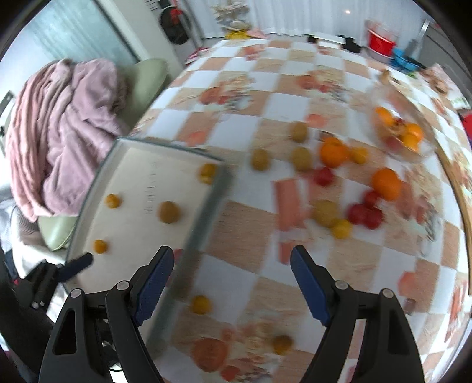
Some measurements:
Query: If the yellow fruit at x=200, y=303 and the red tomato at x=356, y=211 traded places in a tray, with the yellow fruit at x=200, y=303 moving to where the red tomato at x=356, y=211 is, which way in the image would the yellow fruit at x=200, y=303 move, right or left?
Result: right
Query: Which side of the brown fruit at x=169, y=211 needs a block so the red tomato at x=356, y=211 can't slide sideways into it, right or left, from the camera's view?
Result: right
